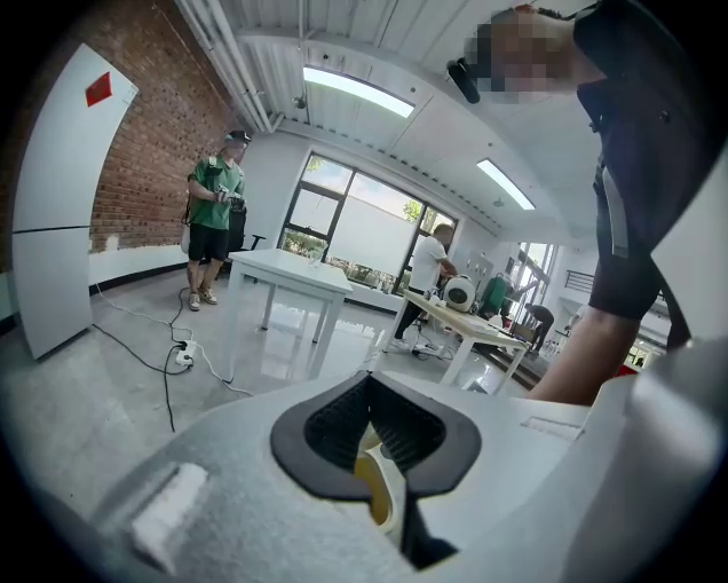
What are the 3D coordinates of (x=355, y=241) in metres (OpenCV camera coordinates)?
(-0.172, -1.006, 3.360)

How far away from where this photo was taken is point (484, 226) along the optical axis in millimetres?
3439

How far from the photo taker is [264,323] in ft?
4.829

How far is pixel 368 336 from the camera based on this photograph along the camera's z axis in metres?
2.207

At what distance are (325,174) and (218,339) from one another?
3.177 metres

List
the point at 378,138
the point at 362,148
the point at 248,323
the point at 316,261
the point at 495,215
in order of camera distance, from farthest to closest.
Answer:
the point at 495,215 > the point at 362,148 > the point at 378,138 > the point at 248,323 > the point at 316,261

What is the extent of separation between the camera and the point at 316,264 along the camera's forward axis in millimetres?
1113

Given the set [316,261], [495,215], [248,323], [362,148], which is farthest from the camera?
[495,215]

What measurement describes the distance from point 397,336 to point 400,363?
1.513ft

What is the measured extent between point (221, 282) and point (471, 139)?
3.837 meters

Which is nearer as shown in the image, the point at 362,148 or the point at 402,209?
the point at 362,148

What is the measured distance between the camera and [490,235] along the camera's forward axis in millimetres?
3621

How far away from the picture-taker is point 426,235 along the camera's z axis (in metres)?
3.623

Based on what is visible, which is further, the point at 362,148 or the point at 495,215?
the point at 495,215

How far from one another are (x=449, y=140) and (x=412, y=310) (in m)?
2.375

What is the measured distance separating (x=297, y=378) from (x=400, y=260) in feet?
10.311

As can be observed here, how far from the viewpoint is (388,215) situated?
11.006 ft

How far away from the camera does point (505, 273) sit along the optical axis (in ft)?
13.260

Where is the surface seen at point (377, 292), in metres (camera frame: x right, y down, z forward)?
(0.261, 0.023, 3.417)

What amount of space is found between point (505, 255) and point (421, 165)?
3.348 m

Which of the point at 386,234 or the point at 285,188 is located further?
the point at 386,234

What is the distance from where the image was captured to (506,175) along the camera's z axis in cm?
150.9

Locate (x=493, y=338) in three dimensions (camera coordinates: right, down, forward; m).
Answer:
(0.882, 0.325, 0.997)
